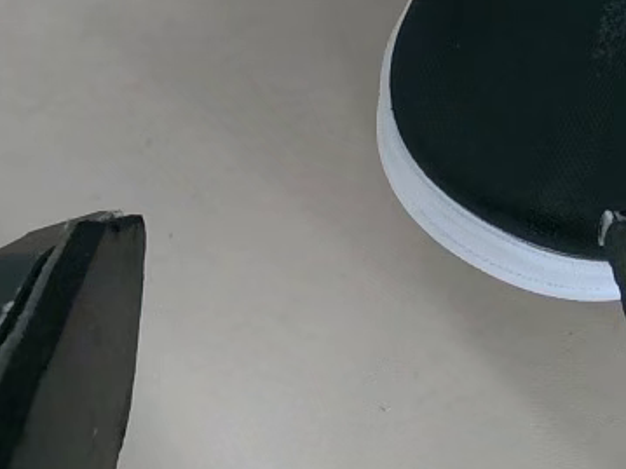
Query: nearer the camera? the point at column 281, row 297 or the point at column 537, row 161
Tell me briefly.
Result: The point at column 537, row 161, it seems.
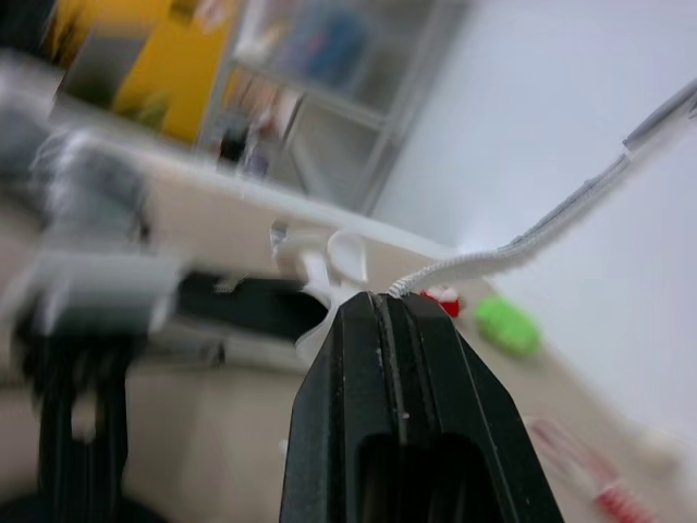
Query: nearer the camera? the point at column 62, row 175 or the point at column 101, row 432
Tell me briefly.
Result: The point at column 101, row 432, it seems.
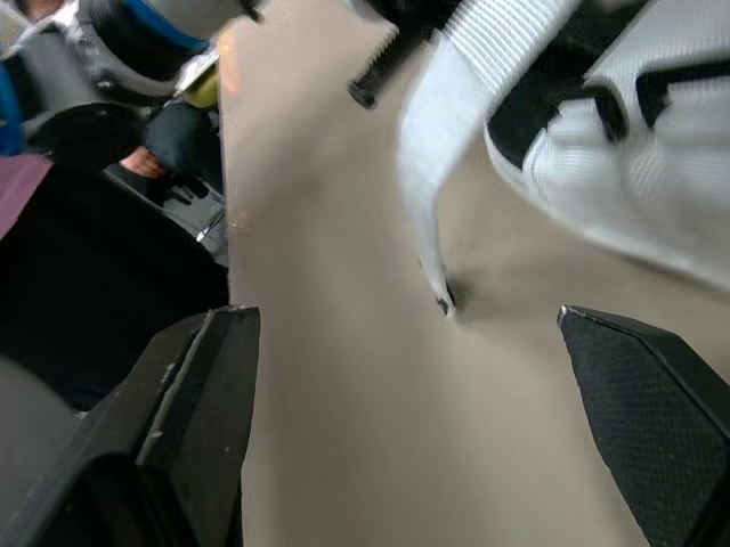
Query: nearer the camera? the point at column 19, row 137 or the point at column 186, row 421
Tell me briefly.
Result: The point at column 186, row 421, it seems.
